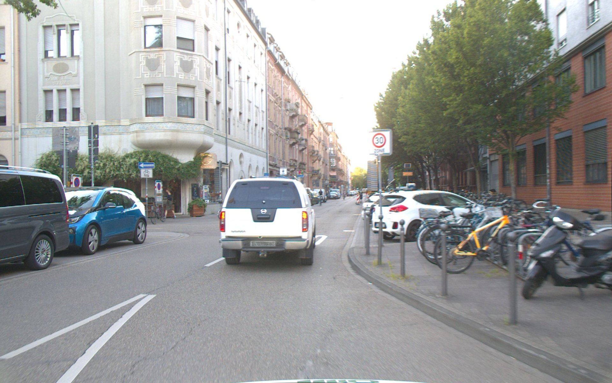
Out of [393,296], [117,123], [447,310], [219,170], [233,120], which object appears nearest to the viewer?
[447,310]

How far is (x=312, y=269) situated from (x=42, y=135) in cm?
2603

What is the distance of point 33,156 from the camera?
30488mm

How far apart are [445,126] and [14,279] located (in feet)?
97.8

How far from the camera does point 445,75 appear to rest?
2426cm

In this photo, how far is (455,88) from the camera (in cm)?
2466

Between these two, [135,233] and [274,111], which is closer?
[135,233]

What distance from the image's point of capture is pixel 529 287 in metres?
6.50

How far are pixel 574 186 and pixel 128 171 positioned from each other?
23.0 metres

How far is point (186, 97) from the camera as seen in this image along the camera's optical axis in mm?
29635

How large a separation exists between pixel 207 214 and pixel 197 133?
17.0 ft

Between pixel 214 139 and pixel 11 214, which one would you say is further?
pixel 214 139

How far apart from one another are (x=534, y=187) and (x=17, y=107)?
3100cm

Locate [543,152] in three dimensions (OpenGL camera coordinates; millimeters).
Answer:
(13159, 1961, -29130)

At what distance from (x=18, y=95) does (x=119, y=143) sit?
690 centimetres

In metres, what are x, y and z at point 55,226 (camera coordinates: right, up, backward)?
(-5.16, -0.74, -10.42)

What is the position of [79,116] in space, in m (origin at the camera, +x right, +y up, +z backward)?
(-13.82, 4.06, -30.71)

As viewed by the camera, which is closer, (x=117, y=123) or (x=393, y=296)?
(x=393, y=296)

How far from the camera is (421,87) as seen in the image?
29.7 metres

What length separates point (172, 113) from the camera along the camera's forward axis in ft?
94.7

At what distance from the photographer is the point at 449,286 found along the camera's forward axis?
24.7 ft

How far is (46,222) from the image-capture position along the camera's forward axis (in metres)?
9.94

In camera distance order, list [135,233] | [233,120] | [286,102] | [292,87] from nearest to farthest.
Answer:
1. [135,233]
2. [233,120]
3. [286,102]
4. [292,87]
